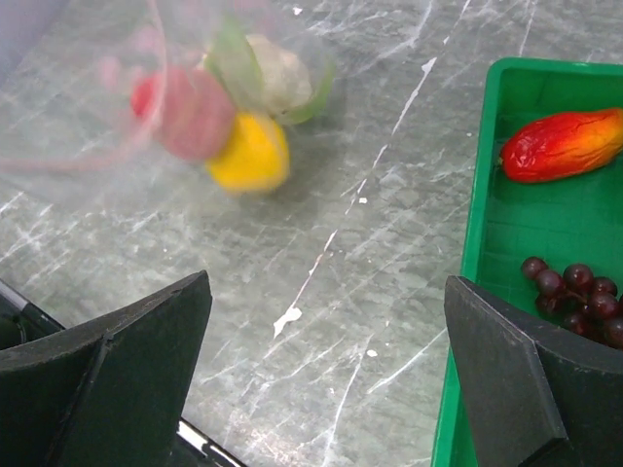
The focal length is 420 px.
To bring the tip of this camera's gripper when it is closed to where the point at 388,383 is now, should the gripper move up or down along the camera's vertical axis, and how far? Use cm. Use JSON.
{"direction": "down", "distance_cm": 10.8}

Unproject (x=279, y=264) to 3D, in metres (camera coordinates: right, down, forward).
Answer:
(-0.029, 0.029, 0.408)

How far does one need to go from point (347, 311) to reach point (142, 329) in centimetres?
28.8

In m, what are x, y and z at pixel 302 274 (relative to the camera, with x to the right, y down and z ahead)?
(-0.008, 0.039, 0.399)

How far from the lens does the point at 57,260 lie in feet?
1.553

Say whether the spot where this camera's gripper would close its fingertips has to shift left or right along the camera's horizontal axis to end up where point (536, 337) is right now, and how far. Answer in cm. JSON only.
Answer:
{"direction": "right", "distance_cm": 4.1}

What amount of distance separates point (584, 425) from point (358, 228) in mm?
340

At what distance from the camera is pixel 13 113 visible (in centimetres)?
56.0

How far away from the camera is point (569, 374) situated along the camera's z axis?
6.5 cm

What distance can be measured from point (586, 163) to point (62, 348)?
37.5 cm

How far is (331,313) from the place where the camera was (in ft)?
1.248

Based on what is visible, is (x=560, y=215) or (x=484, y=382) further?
(x=560, y=215)

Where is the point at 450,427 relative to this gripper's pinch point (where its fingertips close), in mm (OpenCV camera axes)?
(87, 112, 125)

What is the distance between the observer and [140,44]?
0.544 m

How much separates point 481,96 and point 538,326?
37.2 cm

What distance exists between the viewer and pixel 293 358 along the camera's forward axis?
37.8cm

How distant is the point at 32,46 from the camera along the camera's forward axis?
1.944 feet

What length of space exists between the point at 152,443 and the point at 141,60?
1.740 feet

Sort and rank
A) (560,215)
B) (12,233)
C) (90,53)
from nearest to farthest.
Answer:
(560,215)
(12,233)
(90,53)

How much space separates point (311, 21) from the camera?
0.489m

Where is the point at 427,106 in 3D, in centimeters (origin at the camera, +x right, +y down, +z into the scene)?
(11.8, -12.9, 41.9)

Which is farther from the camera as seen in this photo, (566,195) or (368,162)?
(368,162)

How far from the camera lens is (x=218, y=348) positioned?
0.398 meters

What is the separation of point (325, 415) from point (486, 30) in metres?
0.413

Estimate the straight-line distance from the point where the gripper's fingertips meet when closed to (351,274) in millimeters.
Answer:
240

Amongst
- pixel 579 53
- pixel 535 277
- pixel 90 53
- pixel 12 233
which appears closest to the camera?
pixel 535 277

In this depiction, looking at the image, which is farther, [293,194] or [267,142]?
[293,194]
